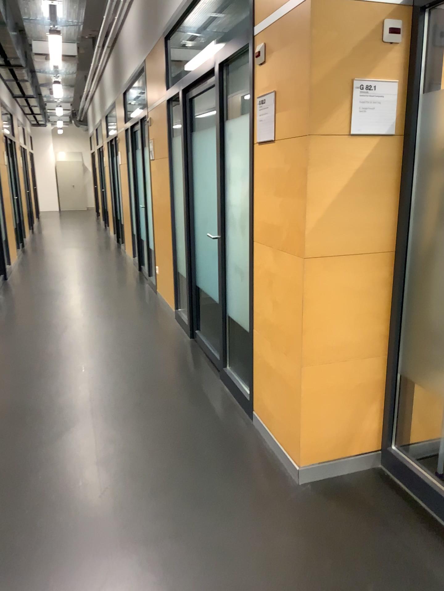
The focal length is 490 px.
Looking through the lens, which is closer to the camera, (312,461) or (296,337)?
(296,337)

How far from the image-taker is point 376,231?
7.05 feet

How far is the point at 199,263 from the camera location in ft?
13.2

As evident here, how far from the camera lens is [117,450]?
2.61 m

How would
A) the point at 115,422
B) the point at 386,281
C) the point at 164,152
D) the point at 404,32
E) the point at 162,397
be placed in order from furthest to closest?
the point at 164,152 > the point at 162,397 > the point at 115,422 > the point at 386,281 > the point at 404,32

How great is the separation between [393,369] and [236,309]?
1.13 m

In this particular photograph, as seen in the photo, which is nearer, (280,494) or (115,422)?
(280,494)

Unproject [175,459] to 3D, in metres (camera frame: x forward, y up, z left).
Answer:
(2.53, -0.88, 0.23)

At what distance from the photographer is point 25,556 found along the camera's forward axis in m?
1.89

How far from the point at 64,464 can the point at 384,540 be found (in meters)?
1.54

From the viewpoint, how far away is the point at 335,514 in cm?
211

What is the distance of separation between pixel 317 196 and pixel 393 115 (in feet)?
1.51

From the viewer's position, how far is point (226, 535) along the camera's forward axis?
199 centimetres

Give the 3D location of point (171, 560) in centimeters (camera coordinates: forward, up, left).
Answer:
(186, -104, 19)

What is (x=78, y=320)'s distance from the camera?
191 inches

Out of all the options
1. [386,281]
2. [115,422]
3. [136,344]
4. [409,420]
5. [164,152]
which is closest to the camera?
[386,281]

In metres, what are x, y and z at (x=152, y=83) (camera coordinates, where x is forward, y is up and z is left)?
(4.66, 1.96, 0.65)

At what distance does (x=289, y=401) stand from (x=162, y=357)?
182cm

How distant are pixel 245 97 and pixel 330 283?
4.43ft

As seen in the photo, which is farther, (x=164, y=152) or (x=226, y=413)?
(x=164, y=152)

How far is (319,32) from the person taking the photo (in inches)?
74.5

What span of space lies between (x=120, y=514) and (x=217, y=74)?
258cm

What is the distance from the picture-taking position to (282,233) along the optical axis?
2182mm
